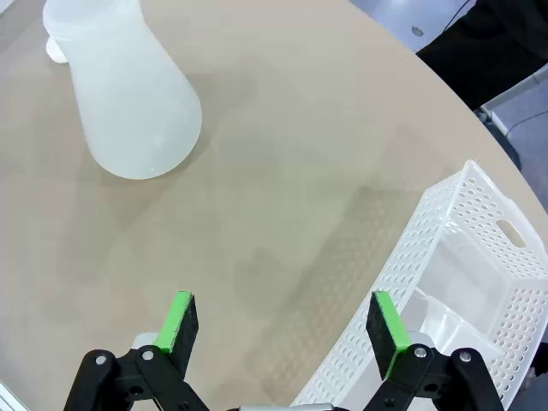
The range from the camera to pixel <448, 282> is 11 in.
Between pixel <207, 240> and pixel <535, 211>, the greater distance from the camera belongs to pixel <535, 211>.
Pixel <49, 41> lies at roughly 9 in from the camera.
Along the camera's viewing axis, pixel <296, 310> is 10 in out.
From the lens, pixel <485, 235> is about 11 in away.
